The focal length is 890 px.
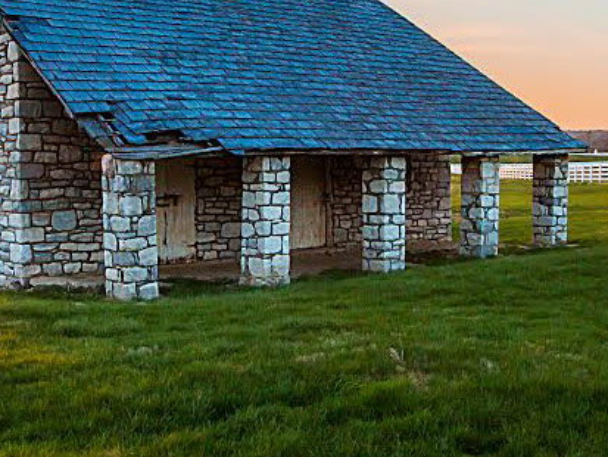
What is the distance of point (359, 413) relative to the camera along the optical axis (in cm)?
672

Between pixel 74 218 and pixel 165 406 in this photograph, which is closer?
pixel 165 406

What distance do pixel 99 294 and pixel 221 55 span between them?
5.61m

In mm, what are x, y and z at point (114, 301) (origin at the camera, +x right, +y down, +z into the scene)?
(-2734, 1046, 12776)

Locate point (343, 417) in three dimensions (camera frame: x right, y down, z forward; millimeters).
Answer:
(287, 1380, 6622)

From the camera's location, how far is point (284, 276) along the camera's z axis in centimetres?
1501

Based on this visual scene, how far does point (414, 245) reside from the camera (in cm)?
2138

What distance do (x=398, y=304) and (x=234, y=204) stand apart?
23.1ft

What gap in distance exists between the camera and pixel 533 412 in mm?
6730

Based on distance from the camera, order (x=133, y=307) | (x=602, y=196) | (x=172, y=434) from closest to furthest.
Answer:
(x=172, y=434) → (x=133, y=307) → (x=602, y=196)

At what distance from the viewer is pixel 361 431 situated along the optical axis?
626cm

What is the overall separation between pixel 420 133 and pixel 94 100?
22.8 ft

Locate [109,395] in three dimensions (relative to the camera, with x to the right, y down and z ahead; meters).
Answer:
(-1.54, 1.32, 7.05)

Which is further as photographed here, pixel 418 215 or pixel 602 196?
pixel 602 196

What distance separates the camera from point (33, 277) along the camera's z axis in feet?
49.4

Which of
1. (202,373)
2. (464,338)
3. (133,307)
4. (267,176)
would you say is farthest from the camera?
(267,176)

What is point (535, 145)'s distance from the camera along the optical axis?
19992 millimetres

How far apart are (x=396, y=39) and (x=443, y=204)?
169 inches

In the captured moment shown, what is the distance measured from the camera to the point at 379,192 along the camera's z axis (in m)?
16.9

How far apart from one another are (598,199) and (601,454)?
1164 inches

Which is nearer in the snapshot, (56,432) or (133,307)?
(56,432)

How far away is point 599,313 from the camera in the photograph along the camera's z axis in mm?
11341

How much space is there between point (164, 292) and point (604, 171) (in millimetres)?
35877
